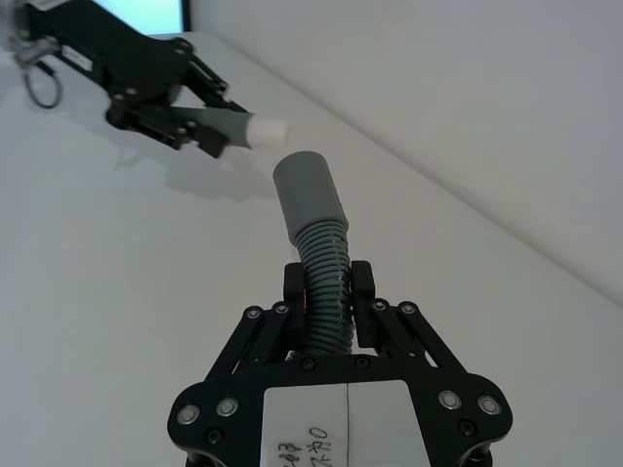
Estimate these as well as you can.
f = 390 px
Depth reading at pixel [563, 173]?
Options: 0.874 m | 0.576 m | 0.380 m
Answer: 0.380 m
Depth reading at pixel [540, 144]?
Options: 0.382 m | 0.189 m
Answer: 0.382 m
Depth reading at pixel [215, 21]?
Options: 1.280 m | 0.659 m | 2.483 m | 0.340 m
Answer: 0.659 m
